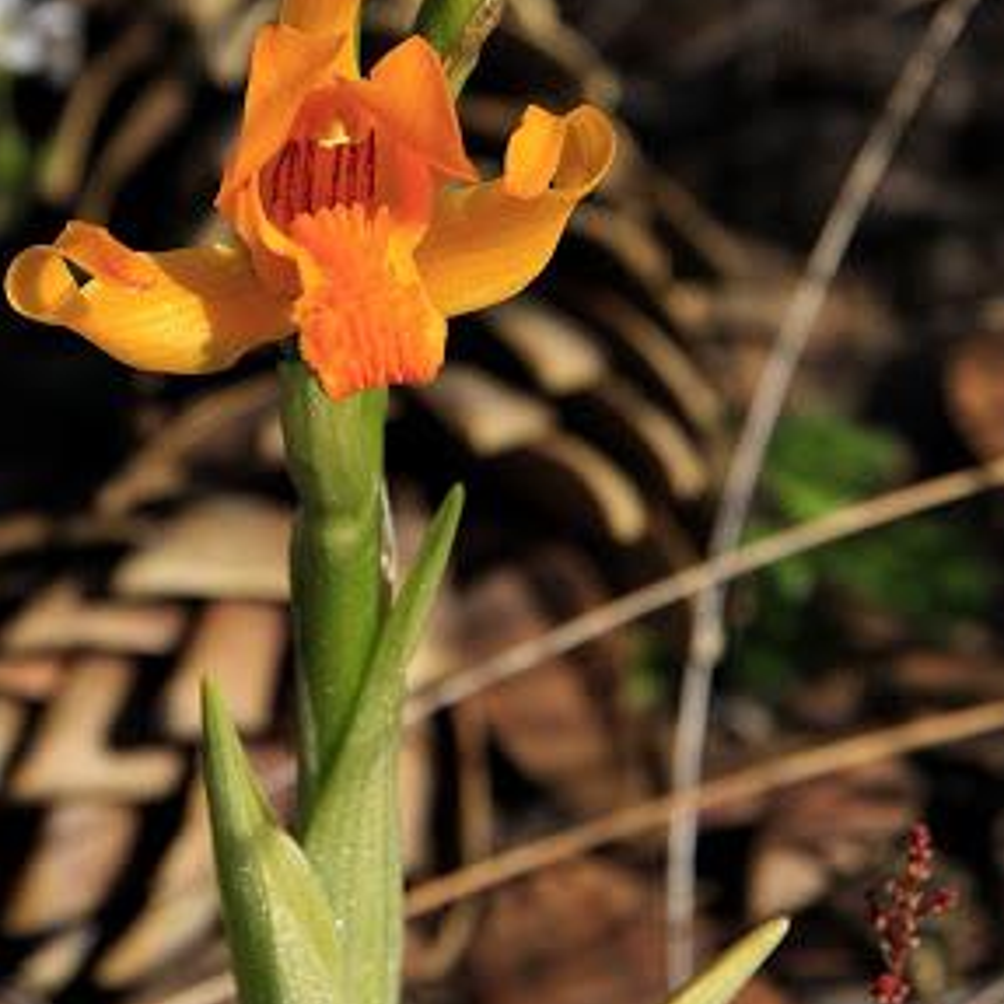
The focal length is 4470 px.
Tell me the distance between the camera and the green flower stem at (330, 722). 38.7 centimeters
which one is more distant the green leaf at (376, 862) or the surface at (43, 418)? the surface at (43, 418)
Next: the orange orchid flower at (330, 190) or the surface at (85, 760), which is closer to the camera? the orange orchid flower at (330, 190)
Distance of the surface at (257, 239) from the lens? 36.4 centimeters
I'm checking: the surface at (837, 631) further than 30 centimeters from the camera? yes
